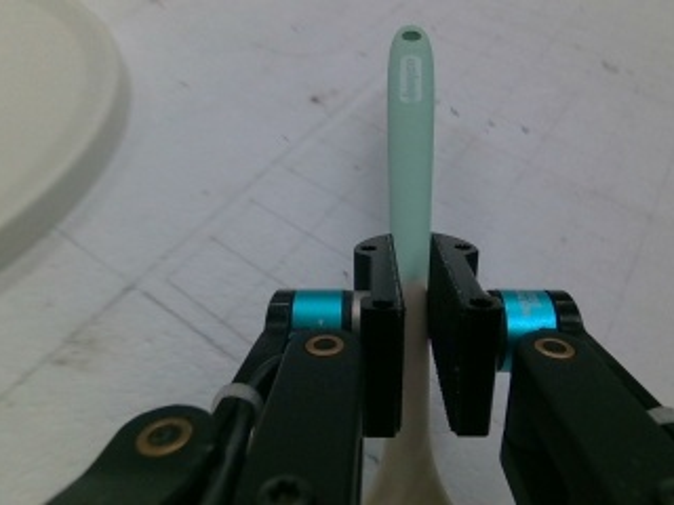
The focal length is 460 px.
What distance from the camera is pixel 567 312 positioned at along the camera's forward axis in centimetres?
7.8

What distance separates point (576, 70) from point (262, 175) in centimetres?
16.3

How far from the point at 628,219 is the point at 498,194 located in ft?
0.159

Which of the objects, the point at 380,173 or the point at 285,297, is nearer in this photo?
the point at 285,297

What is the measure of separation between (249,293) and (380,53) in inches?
5.60

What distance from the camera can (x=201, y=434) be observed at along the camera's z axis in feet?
0.185

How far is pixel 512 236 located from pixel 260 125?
0.108 metres

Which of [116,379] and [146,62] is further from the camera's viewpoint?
[146,62]

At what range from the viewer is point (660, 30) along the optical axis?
24.2cm

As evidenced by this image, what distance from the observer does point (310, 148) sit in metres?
0.180

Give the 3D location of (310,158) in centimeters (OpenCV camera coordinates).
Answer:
(-1.0, -3.6, 17.6)

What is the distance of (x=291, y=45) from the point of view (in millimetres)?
223

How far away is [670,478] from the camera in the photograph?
0.145 ft

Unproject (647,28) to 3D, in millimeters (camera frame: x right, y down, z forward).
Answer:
(174, -126, 242)

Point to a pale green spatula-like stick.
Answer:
[411, 135]

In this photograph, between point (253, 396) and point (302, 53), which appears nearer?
point (253, 396)

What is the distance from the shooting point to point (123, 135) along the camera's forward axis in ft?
0.597

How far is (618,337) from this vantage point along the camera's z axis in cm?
13.3
